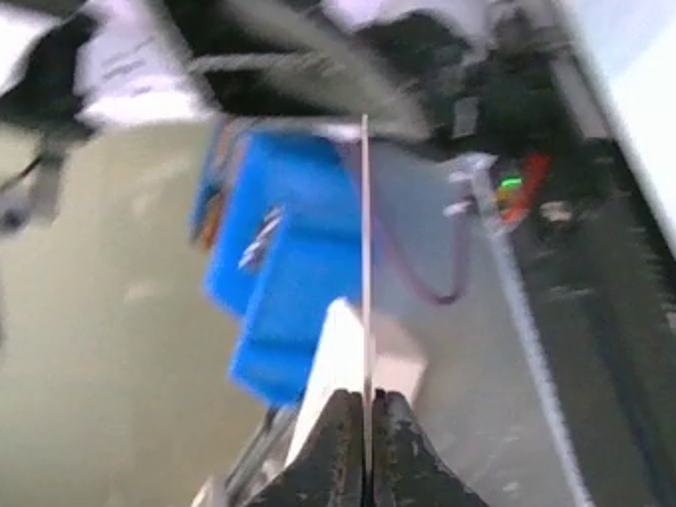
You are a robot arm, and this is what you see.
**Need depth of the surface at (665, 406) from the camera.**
Roughly 48.5 cm.

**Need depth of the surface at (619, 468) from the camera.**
Roughly 50.8 cm.

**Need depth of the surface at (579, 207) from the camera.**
Roughly 57.9 cm.

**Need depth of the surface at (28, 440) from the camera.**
Roughly 187.9 cm.

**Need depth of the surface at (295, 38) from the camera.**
Roughly 24.5 cm.

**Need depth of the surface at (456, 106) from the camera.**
Roughly 56.2 cm.

